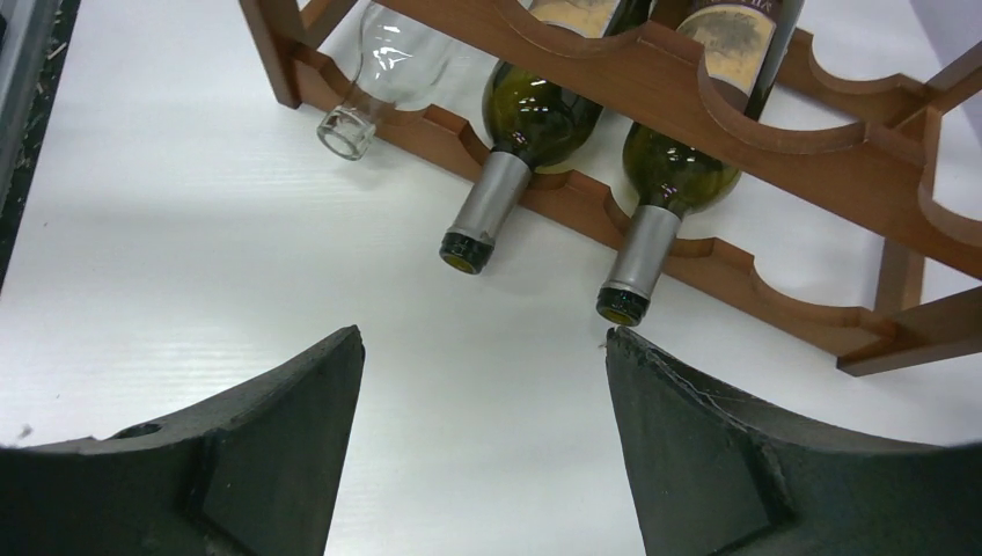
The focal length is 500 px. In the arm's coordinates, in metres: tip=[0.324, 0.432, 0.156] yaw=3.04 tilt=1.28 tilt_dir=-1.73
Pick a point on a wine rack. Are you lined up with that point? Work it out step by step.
Wine rack: pixel (857, 167)
Spot straight below the gripper: (444, 405)
Gap right in the picture ≈ 0.153 m
Gap up in the picture ≈ 0.076 m
Picture right, in the arm's axes = (cos(yaw), sin(yaw)) = (cos(3.04), sin(3.04)) = (-0.995, 0.101)
Picture up, in the arm's axes = (-sin(yaw), cos(yaw)) = (-0.101, -0.995)
Move = gap right * picture right + gap up * picture up = 0.153 * (-0.995, 0.101) + 0.076 * (-0.101, -0.995) = (-0.160, -0.060) m
Target = tip + move = (0.324, 0.432) + (-0.160, -0.060) = (0.164, 0.372) m
Length of the move = sqrt((-0.160)^2 + (-0.060)^2) = 0.171 m
Lined up (within 0.02 m)? 0.171 >= 0.02, so no
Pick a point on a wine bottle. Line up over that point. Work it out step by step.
Wine bottle: pixel (407, 51)
Spot straight below the gripper: (444, 405)
Gap right in the picture ≈ -0.034 m
Gap up in the picture ≈ 0.217 m
Picture right, in the arm's axes = (cos(yaw), sin(yaw)) = (cos(3.04), sin(3.04)) = (-0.995, 0.101)
Picture up, in the arm's axes = (-sin(yaw), cos(yaw)) = (-0.101, -0.995)
Move = gap right * picture right + gap up * picture up = -0.034 * (-0.995, 0.101) + 0.217 * (-0.101, -0.995) = (0.012, -0.219) m
Target = tip + move = (0.324, 0.432) + (0.012, -0.219) = (0.336, 0.213) m
Length of the move = sqrt(0.012^2 + (-0.219)^2) = 0.219 m
Lined up before the move (within 0.02 m)? 0.219 >= 0.02, so no
